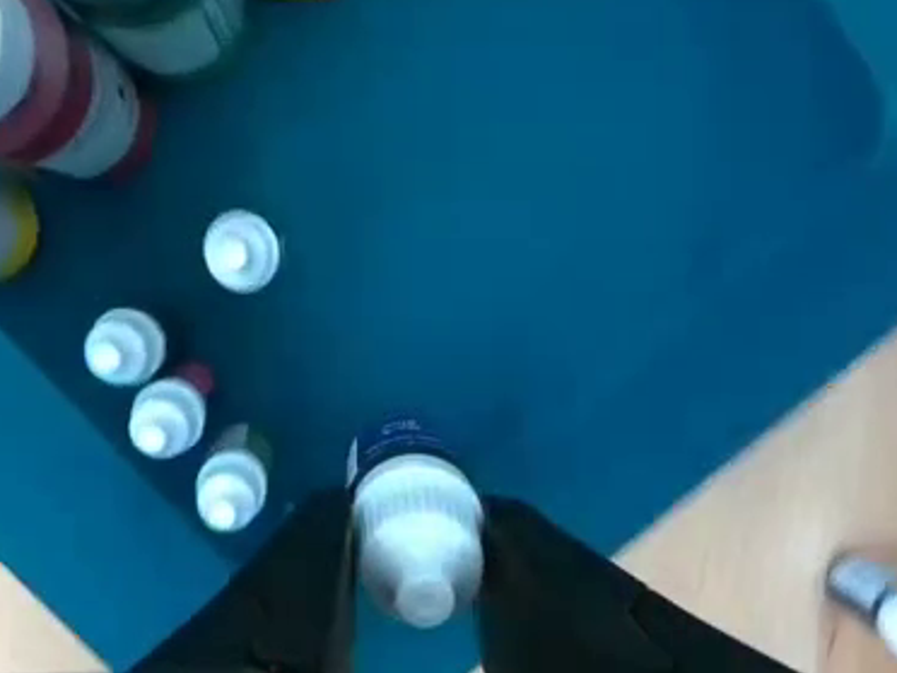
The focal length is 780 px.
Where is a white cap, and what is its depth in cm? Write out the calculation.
Pixel: (239, 235)
Edge pixels: (213, 223), (269, 279)
Apparent size = √((269 − 213)² + (279 − 223)²) = 79 px
Physical size ≈ 1.8 cm
Distance = focal length × physical size / apparent size = 780 × 1.8 / 79 = 17.8 cm
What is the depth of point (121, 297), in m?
0.217
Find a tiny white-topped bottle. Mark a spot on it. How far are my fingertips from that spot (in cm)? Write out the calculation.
Where the fingertips would meet: at (424, 523), depth ≈ 11.0 cm
Tiny white-topped bottle: at (129, 341), depth ≈ 17.9 cm
Forward = object depth − fingertip depth = 17.9 − 11.0 = 6.9 cm
Right of the fingertips ≈ -6.1 cm
Down from the fingertips ≈ -3.0 cm
Total distance = √(forward² + right² + down²) = √(6.9² + (-6.1)² + (-3.0)²) = 9.7 cm
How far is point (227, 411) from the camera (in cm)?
22.5
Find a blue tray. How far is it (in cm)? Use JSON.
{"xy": [625, 165], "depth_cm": 21.7}
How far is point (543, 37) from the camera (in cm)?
21.0
